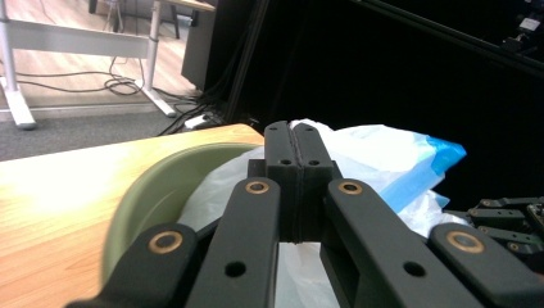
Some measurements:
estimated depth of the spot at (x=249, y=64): 1554 mm
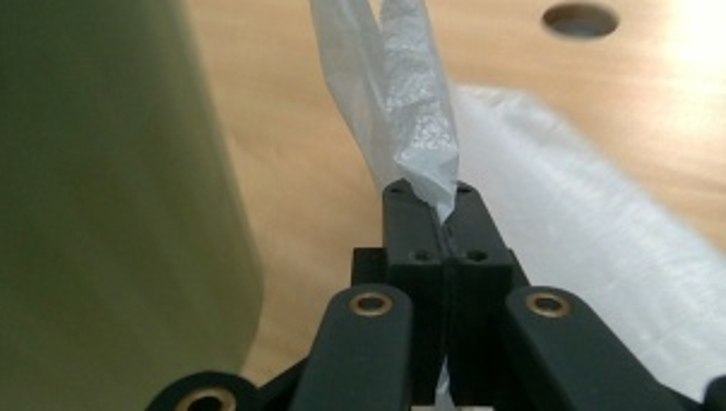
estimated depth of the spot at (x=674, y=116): 270 mm
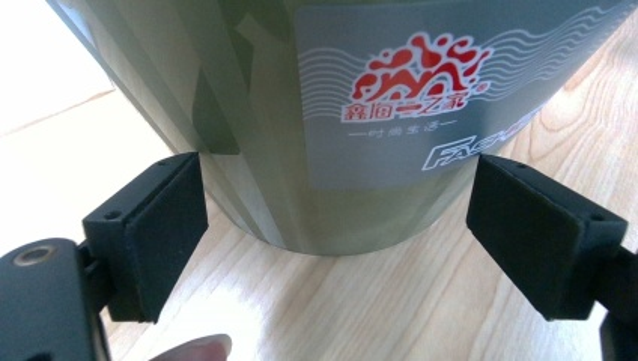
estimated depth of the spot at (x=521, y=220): 79 mm
